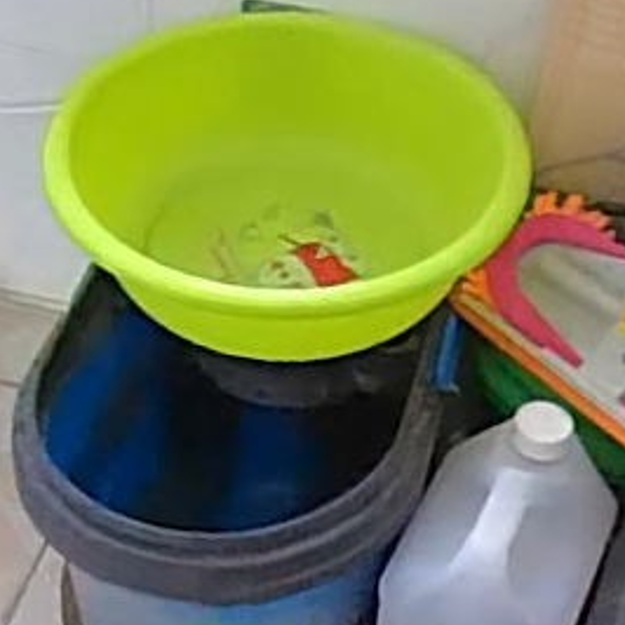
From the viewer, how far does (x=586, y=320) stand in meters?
0.972

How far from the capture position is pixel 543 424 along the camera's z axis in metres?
0.921

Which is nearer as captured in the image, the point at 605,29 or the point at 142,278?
the point at 142,278

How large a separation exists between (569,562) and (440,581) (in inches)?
3.90

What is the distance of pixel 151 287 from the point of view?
885mm

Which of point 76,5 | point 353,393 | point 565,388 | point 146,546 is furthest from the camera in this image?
point 76,5

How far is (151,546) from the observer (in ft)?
2.786

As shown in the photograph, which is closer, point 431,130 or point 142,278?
point 142,278

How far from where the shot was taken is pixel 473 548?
0.858 metres

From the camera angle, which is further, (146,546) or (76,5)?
(76,5)

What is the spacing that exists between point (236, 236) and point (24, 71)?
0.317m

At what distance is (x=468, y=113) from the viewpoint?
1.005 m

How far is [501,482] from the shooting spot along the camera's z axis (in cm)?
88.9

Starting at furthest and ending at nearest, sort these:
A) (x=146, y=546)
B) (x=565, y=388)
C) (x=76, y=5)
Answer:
1. (x=76, y=5)
2. (x=565, y=388)
3. (x=146, y=546)

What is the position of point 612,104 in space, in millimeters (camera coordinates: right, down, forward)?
(245, -169, 1097)

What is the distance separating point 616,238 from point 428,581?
0.326 metres

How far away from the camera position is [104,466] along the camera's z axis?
114.6 centimetres

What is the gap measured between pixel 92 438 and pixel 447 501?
353 millimetres

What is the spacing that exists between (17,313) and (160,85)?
40.8 cm

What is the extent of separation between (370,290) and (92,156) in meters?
0.341

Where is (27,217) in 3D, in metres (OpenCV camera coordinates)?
(-0.287, -0.095, 1.344)

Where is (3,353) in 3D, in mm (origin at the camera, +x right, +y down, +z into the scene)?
(-321, 43, 1382)

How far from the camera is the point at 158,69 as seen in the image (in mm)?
1084
